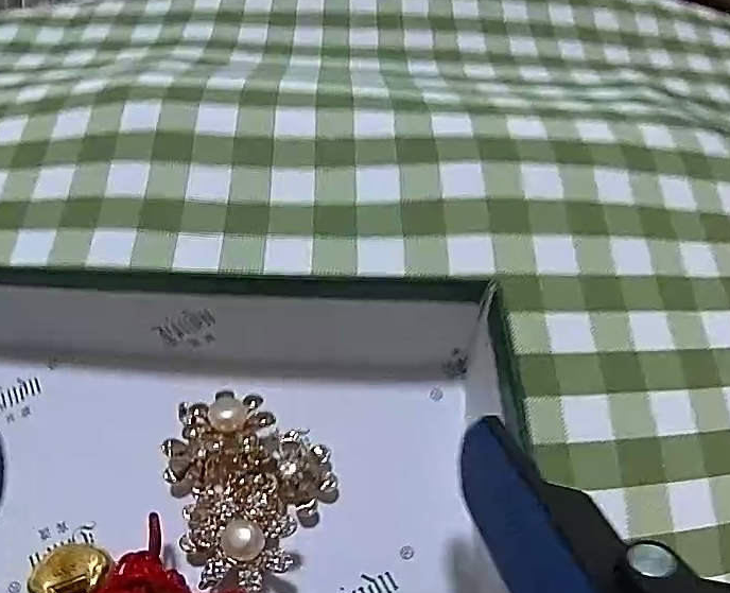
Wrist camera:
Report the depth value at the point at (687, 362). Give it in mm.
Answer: Estimated at 188 mm.
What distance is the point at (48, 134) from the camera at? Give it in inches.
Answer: It's 8.8 in away.
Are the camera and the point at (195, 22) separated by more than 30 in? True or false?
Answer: false
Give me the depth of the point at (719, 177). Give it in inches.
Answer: The depth is 9.3 in.
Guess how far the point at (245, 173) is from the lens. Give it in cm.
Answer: It's roughly 22.1 cm from the lens.
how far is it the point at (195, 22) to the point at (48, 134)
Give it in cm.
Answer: That's roughly 12.9 cm.
